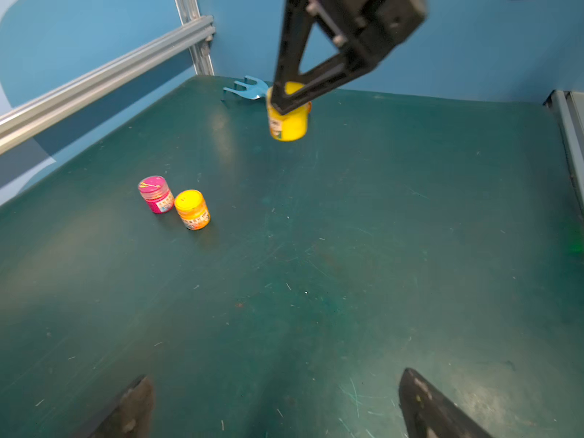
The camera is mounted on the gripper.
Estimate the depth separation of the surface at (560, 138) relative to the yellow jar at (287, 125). Roughly 16.5 cm.
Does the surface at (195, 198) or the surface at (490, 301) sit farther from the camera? The surface at (195, 198).
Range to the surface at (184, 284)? Roughly 23.9 cm.
